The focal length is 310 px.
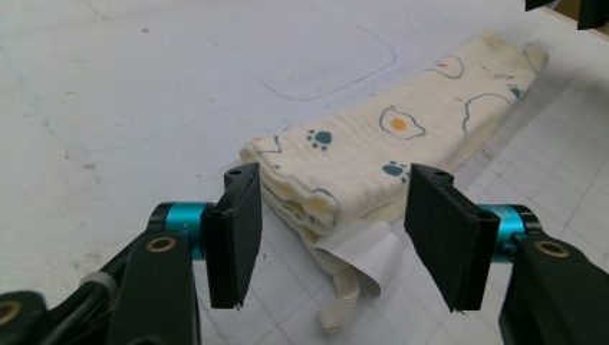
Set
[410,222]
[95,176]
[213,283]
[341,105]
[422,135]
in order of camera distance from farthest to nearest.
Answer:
[341,105], [422,135], [95,176], [410,222], [213,283]

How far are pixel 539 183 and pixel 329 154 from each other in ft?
0.524

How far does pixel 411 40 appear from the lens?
322mm

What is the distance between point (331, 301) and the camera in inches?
5.63

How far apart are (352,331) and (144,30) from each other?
0.871ft

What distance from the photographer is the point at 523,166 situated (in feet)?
0.745

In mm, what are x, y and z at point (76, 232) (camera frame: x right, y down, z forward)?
(-105, 27, 143)

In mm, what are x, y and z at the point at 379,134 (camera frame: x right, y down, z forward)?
(45, -23, 189)

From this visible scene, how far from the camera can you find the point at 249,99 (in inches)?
8.68

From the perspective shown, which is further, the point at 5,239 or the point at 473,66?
the point at 473,66

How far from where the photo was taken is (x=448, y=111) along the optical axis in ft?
0.701

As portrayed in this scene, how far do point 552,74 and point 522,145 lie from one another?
15.5 cm

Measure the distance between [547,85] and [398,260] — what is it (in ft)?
0.940

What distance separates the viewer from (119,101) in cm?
19.8

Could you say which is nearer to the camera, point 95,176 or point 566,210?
point 95,176

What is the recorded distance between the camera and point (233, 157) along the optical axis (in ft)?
0.608

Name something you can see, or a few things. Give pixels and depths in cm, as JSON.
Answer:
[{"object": "folded cloth", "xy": [388, 151], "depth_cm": 17.8}, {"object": "white label", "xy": [362, 252], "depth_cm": 14.5}]

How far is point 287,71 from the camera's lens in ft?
0.820
